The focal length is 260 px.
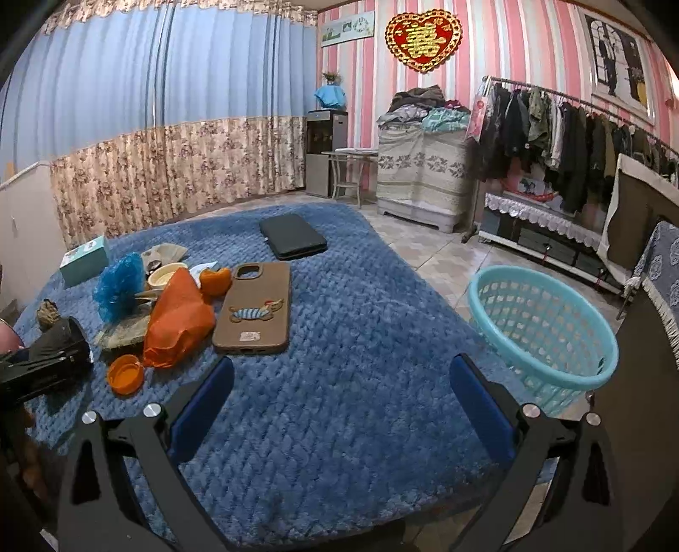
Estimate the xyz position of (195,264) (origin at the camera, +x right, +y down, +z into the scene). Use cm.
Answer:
(-22.8, -2.2, 36.5)

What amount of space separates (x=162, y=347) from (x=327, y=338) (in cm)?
15.4

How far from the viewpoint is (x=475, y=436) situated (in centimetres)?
15.1

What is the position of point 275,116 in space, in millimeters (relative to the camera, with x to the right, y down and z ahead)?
(-732, -1805, 2460)

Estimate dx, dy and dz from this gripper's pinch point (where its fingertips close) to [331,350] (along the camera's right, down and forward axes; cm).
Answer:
(-1.0, 2.8, 10.1)

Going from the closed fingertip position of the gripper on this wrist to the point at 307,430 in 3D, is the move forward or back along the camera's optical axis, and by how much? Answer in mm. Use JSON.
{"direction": "forward", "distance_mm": 32}

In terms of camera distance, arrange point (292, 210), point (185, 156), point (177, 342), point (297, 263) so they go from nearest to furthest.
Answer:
point (177, 342), point (297, 263), point (292, 210), point (185, 156)

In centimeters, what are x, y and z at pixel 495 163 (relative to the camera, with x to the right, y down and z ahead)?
(111.3, -83.2, 151.6)

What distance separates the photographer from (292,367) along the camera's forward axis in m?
0.212

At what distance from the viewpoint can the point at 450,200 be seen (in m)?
1.872

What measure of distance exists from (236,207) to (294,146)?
40.37 inches

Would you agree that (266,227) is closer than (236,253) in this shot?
No

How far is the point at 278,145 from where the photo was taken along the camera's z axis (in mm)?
2658

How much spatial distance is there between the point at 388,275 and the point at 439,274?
3.762 ft

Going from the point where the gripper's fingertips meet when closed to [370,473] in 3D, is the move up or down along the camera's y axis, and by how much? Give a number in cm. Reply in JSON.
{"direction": "down", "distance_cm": 9.0}

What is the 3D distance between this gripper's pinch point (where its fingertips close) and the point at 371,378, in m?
0.090

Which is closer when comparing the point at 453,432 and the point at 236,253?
the point at 453,432

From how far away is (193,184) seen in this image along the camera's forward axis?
2168 millimetres

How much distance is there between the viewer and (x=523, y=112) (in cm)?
118.8

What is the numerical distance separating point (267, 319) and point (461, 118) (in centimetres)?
207.2

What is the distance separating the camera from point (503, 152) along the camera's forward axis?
1485 millimetres

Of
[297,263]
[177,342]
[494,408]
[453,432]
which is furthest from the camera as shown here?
[297,263]

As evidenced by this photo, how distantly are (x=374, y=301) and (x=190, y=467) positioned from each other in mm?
242

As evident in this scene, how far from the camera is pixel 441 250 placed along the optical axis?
1.682 meters

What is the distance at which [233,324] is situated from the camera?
243 millimetres

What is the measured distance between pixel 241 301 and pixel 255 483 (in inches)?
7.57

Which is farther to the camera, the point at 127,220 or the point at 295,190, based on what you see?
the point at 295,190
